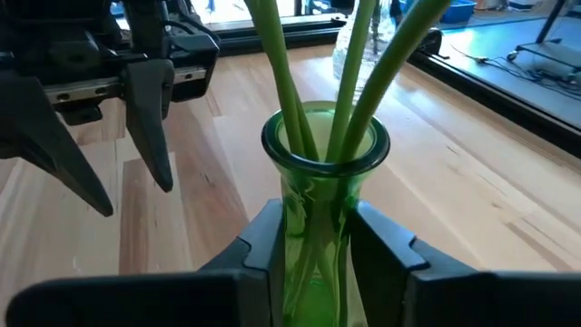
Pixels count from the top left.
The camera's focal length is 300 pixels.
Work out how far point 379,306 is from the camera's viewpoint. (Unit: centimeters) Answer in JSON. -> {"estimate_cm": 7.5}
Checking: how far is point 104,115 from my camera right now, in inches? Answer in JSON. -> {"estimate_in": 12.2}
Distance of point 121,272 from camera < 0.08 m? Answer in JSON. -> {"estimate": false}
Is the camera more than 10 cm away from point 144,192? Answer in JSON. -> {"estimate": true}
